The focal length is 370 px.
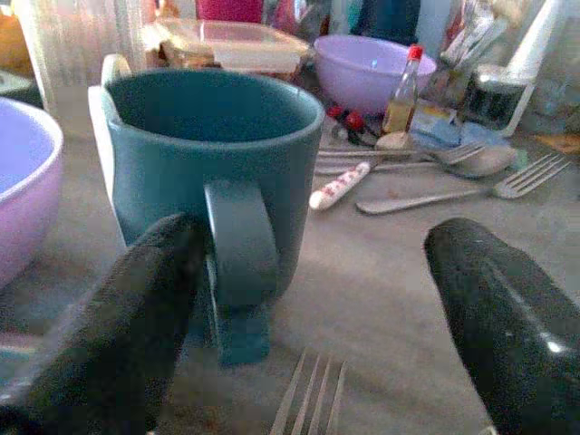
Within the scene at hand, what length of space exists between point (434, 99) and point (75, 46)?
1.284ft

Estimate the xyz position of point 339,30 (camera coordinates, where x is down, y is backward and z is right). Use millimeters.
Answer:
(-255, -505, 71)

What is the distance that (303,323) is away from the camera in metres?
0.155

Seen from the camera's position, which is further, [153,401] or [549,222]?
[549,222]

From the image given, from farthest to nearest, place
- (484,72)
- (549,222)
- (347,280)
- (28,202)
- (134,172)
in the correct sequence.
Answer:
1. (484,72)
2. (549,222)
3. (347,280)
4. (28,202)
5. (134,172)

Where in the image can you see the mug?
[204,177]

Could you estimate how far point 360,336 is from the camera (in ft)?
0.500

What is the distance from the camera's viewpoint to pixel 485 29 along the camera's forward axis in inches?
15.95

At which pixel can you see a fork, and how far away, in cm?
[304, 399], 12.7 cm

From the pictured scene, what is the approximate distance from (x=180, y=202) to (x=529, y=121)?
1.534ft

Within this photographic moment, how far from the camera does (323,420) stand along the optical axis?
0.399 feet

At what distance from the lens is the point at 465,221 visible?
0.290 feet

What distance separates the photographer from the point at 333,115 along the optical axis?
0.357 metres

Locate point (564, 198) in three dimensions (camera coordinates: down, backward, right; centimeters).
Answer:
(-1.2, -28.4, 21.6)

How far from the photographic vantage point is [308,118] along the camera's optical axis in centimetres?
13.7

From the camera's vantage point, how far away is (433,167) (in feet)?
0.988

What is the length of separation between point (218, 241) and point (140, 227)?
0.042 meters

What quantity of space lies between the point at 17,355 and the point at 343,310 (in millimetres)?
118

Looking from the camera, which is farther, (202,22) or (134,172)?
(202,22)
